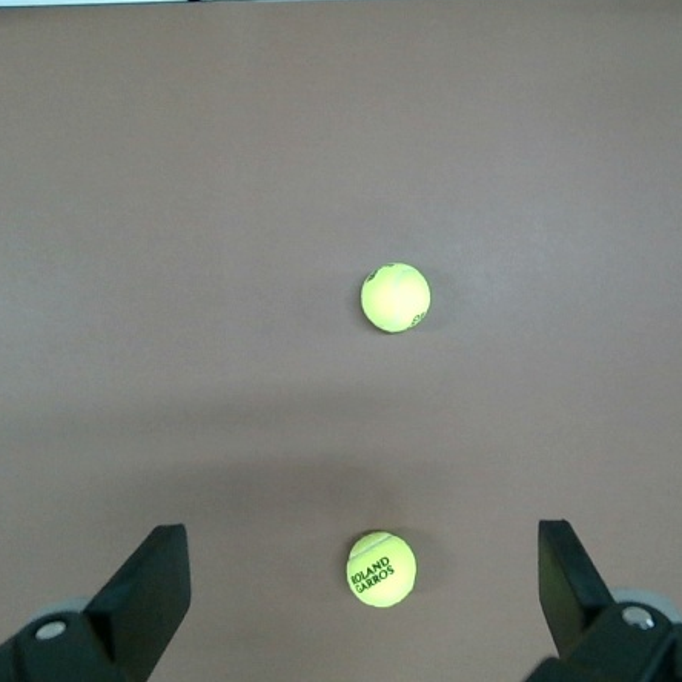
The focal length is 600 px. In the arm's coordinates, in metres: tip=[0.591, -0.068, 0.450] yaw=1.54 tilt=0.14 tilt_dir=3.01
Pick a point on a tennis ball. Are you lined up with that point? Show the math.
Tennis ball: pixel (380, 559)
Spot straight below the gripper: (383, 385)
Error right in the image ≈ -0.004 m
Error up in the image ≈ -0.158 m
Image right, in the arm's axes = (cos(yaw), sin(yaw)) = (cos(1.54), sin(1.54)) = (0.031, 1.000)
Image up, in the arm's axes = (-sin(yaw), cos(yaw)) = (-1.000, 0.031)
Move = error right × image right + error up × image up = -0.004 × (0.031, 1.000) + (-0.158) × (-1.000, 0.031) = (0.158, -0.009) m
Goal = tip + move = (0.591, -0.068) + (0.158, -0.009) = (0.749, -0.077) m
Distance to move = √(0.158² + (-0.009)²) = 0.158 m
Lined up (within 0.02 m)? 0.158 ≥ 0.02, so no
